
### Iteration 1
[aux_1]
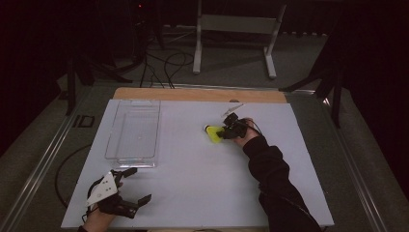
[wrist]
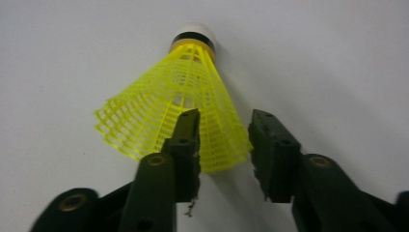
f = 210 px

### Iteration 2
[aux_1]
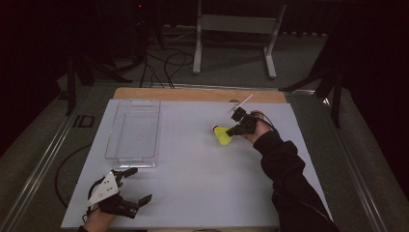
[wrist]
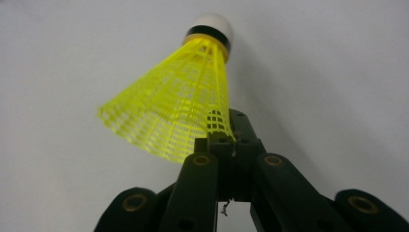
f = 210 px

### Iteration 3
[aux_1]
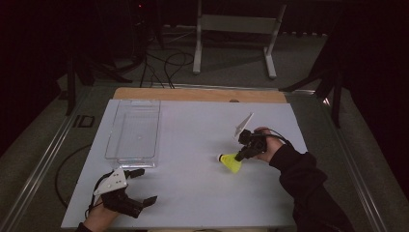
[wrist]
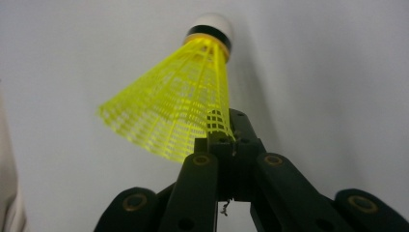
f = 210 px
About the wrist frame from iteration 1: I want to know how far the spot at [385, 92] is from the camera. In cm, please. about 12.3 cm
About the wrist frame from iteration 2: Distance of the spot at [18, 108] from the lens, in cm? about 18.7 cm
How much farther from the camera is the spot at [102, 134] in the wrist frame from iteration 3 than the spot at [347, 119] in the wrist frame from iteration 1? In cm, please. 6.0 cm
